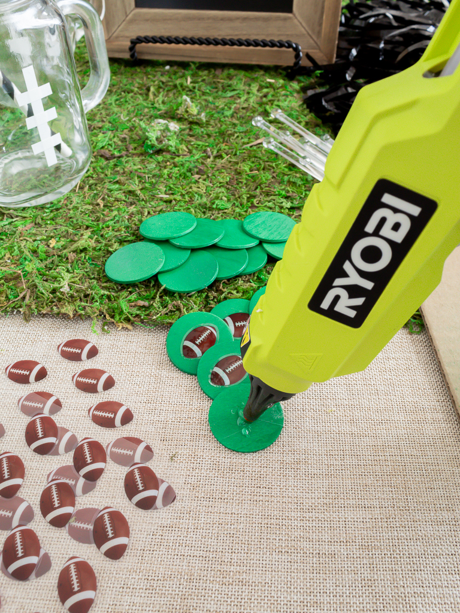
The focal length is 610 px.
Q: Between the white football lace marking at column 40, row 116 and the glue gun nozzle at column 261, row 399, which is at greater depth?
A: The white football lace marking lies farther out.
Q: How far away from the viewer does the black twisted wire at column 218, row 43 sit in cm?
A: Around 60.7 centimetres.
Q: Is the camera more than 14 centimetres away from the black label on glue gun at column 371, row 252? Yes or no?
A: yes
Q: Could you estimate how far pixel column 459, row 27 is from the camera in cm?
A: 22.8 centimetres.
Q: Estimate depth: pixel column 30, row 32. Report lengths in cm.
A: Looks like 42.7 centimetres.
